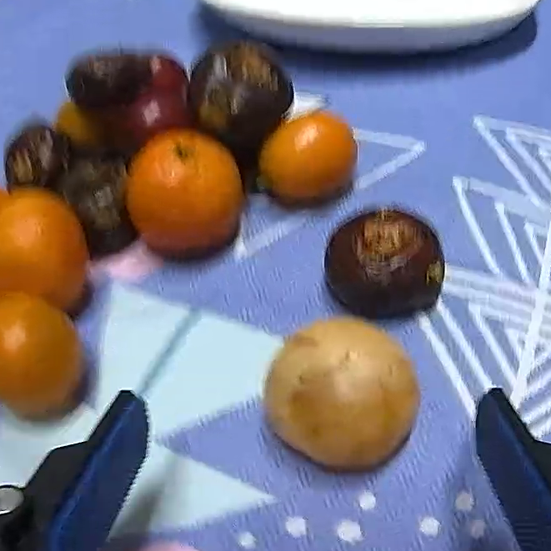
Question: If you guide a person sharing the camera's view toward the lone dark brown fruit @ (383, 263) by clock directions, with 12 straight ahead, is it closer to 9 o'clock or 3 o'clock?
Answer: 3 o'clock

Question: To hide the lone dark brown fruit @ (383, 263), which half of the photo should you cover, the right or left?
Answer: right

